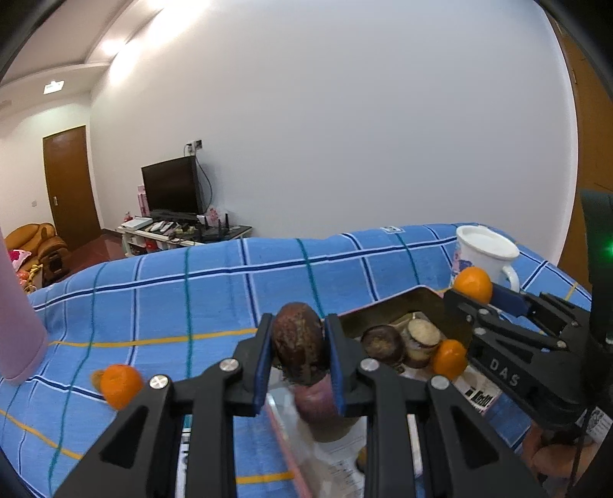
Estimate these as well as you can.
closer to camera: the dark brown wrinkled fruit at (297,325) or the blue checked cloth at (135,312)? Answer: The dark brown wrinkled fruit
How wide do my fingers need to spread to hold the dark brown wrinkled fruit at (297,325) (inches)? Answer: 0.8 in
